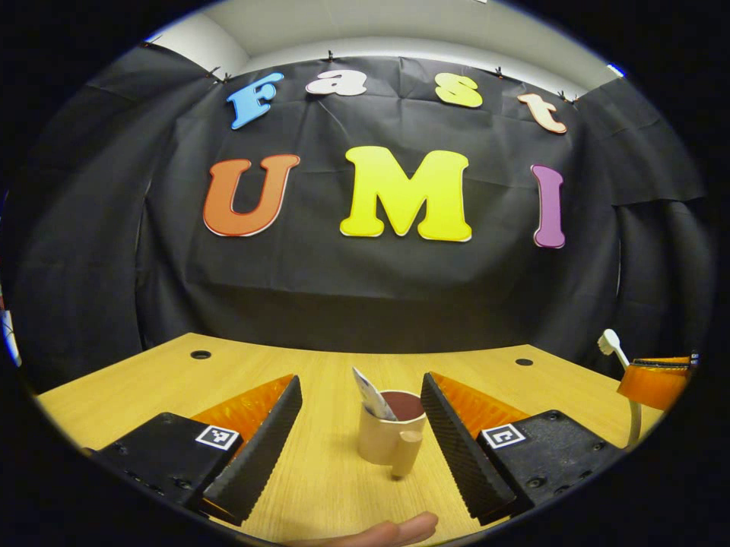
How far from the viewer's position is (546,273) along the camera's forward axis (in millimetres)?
585

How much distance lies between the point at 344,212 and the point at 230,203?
31.9 cm

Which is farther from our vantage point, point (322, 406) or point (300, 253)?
point (300, 253)

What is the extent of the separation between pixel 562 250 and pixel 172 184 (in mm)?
1219

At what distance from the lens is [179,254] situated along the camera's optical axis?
52.4cm

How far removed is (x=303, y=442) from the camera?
221mm

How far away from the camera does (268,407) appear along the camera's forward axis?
96 millimetres

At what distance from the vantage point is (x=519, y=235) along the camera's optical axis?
575 mm

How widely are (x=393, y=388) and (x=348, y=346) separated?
211 mm

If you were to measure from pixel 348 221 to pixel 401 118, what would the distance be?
0.42 m

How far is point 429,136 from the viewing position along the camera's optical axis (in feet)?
1.95

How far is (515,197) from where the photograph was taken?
57.4 centimetres

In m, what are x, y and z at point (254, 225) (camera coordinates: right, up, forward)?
(-0.284, 0.142, 0.570)

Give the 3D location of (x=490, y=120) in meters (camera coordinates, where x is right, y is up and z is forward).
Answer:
(0.434, 0.611, 0.601)

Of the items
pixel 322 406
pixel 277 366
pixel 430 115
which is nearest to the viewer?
pixel 322 406

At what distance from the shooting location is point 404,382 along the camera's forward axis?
41.1cm

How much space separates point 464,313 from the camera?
23.26 inches

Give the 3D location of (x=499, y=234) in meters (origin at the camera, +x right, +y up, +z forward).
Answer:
(0.364, 0.122, 0.577)

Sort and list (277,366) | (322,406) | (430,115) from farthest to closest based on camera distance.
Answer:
(430,115), (277,366), (322,406)

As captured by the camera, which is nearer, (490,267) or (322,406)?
(322,406)

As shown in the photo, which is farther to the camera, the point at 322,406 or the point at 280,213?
the point at 280,213

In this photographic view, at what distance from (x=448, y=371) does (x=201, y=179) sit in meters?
0.86

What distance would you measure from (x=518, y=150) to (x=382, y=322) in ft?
2.51
